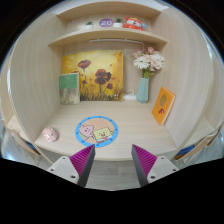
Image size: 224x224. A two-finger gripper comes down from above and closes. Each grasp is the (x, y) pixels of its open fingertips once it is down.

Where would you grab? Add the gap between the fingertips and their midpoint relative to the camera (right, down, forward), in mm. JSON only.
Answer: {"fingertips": [[45, 139], [55, 130]], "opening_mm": 86, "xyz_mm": [-324, 122, 360]}

